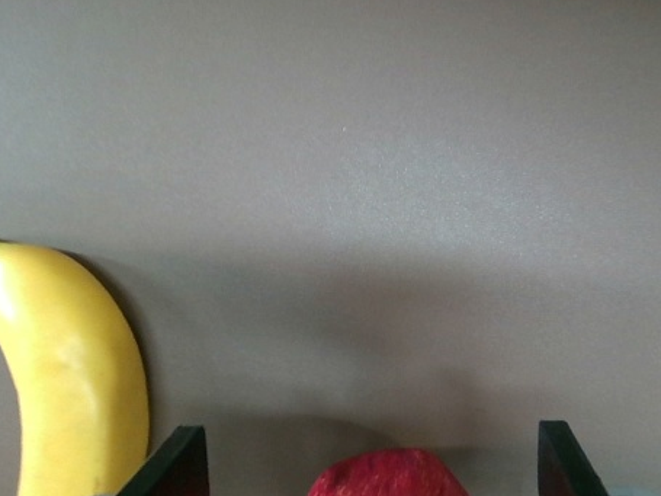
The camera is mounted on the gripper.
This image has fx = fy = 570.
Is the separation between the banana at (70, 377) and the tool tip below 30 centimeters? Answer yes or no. Yes
